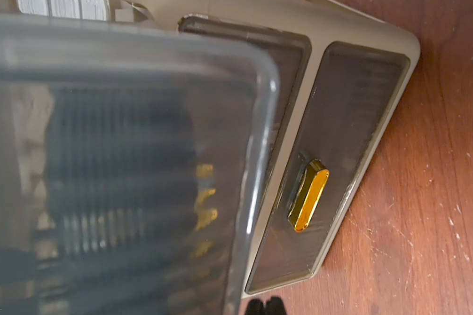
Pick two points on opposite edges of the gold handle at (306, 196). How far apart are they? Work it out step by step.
Actual size ~ 4.7 cm
Edges: (293, 227), (321, 162)
Size in pixels = sqrt((321 - 293)**2 + (227 - 162)**2) = 71 px
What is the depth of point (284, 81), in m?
0.15
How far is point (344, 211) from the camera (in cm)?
24.4
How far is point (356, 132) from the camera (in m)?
0.20
